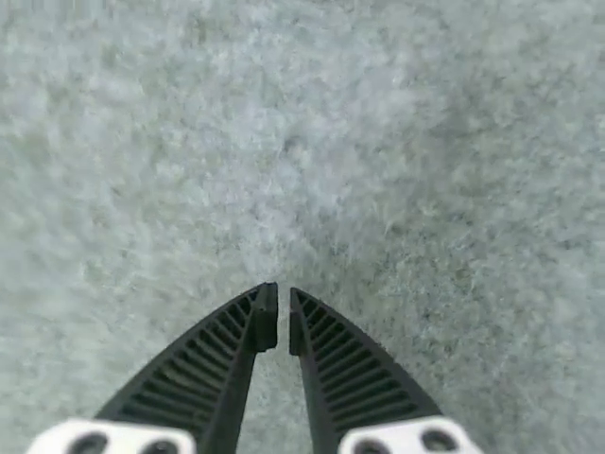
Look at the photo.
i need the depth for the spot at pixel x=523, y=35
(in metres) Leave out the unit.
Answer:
0.175
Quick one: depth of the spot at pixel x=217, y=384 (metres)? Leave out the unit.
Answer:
0.090
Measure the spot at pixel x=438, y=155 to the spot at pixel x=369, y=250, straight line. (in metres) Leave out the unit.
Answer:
0.046
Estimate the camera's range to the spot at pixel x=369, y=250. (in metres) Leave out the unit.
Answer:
0.158
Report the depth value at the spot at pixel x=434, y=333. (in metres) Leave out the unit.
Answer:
0.152
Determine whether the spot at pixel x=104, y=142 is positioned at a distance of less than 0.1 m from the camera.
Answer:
no
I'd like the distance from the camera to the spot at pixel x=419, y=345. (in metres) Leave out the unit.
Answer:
0.151
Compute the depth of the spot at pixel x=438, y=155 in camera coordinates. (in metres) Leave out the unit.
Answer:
0.166
